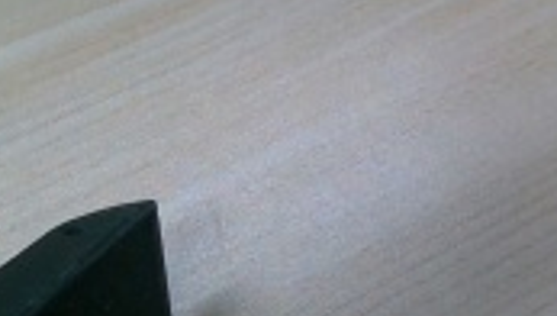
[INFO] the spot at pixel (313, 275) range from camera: 0.13 meters.
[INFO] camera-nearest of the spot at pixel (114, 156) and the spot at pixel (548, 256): The spot at pixel (548, 256).
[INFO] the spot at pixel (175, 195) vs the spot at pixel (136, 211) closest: The spot at pixel (136, 211).
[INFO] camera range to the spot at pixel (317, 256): 0.13 meters.
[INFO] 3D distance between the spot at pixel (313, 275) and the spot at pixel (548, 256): 0.04 meters.
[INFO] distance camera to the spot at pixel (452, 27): 0.16 meters.
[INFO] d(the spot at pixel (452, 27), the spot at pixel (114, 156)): 0.08 meters.
